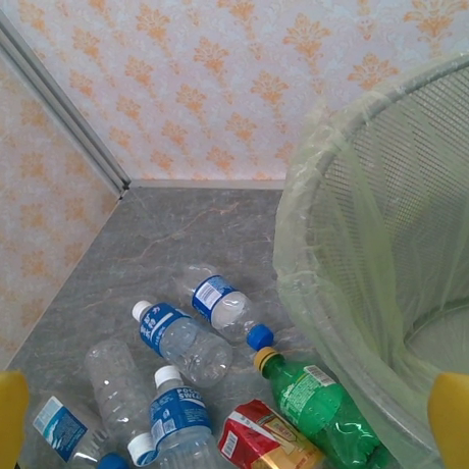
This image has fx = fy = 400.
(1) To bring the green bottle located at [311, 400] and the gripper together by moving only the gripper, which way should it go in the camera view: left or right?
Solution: Right.
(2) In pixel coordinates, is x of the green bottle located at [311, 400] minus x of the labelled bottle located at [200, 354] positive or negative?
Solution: Positive.
